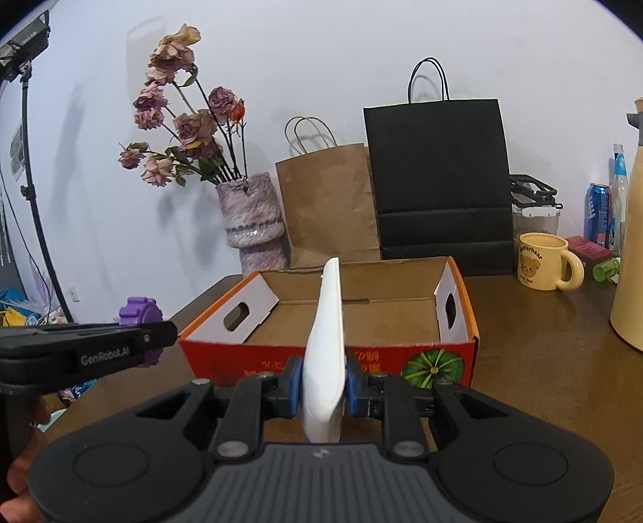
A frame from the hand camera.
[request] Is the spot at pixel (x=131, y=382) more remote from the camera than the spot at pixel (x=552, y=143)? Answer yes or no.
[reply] no
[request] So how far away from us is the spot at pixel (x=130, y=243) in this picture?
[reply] 909 millimeters
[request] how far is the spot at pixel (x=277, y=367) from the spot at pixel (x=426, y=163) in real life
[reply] 419 millimeters
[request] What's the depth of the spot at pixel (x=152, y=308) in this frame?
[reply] 194 millimeters
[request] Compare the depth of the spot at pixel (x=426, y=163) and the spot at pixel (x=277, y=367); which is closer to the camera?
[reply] the spot at pixel (x=277, y=367)
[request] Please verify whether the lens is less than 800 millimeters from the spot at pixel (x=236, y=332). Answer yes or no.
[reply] yes
